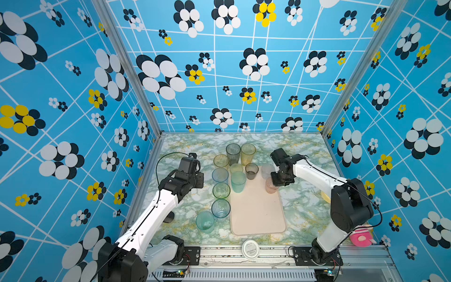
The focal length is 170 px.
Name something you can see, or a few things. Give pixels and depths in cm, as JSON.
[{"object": "teal glass lowest", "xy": [205, 221], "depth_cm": 84.4}, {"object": "teal glass", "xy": [239, 181], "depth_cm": 87.0}, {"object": "blue glass", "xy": [220, 209], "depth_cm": 85.8}, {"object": "blue short glass", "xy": [219, 174], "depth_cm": 93.3}, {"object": "small grey glass", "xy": [251, 168], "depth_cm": 99.6}, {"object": "beige plastic tray", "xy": [256, 213], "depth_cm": 86.5}]
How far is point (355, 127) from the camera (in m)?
0.978
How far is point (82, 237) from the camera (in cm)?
64.5
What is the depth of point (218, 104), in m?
1.105
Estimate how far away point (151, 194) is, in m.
0.938
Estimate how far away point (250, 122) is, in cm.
120.7
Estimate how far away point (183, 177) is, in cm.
60.7
